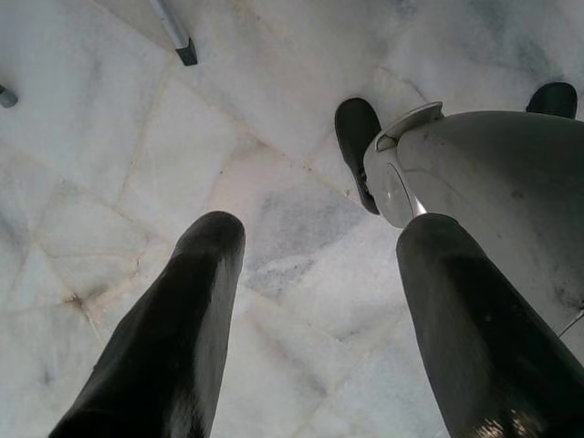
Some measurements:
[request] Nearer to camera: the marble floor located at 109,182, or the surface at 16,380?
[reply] marble floor located at 109,182
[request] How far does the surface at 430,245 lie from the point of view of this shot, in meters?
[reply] 0.085
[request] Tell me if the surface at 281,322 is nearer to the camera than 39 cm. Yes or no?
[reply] no
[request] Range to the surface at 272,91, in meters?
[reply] 0.576
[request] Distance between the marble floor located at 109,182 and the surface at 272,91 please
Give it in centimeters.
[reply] 32.4
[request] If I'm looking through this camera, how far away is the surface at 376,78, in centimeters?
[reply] 56.4
